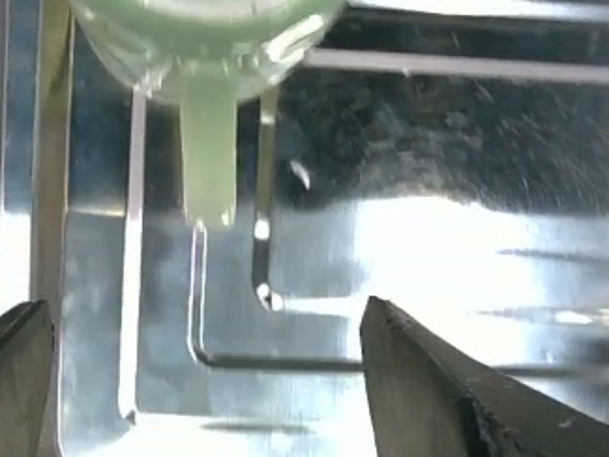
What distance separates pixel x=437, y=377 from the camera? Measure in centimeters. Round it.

about 10 centimeters

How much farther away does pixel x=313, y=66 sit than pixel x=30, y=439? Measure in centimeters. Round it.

about 12 centimeters

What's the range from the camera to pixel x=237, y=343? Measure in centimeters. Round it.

about 25 centimeters

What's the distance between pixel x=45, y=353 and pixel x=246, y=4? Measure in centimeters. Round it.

about 9 centimeters

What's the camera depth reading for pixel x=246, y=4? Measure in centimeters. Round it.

about 16 centimeters

